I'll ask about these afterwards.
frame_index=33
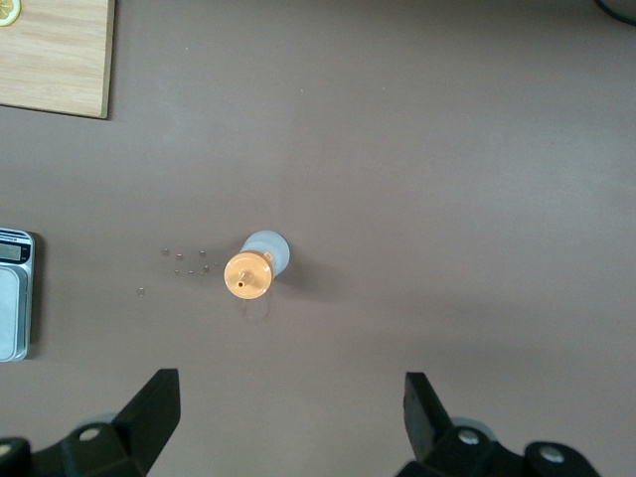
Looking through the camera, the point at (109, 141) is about 56.7 cm away.
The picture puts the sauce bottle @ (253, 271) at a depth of 42.6 cm.
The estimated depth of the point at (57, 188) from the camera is 57.6 cm.
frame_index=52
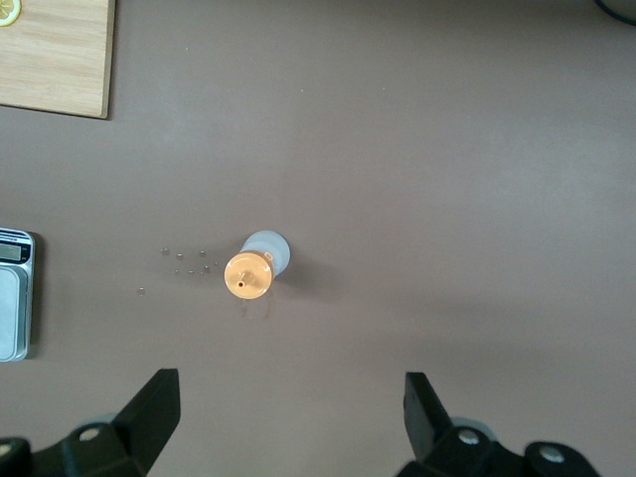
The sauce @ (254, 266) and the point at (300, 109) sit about 26.0 cm from each other.
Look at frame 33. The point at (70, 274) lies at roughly 59.3 cm from the camera.
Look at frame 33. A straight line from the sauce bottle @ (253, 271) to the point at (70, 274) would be 35.8 cm long.
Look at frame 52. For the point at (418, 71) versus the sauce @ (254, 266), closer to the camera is the sauce @ (254, 266).
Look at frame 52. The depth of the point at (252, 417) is 62.1 cm.
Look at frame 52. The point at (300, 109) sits 55.9 cm from the camera.
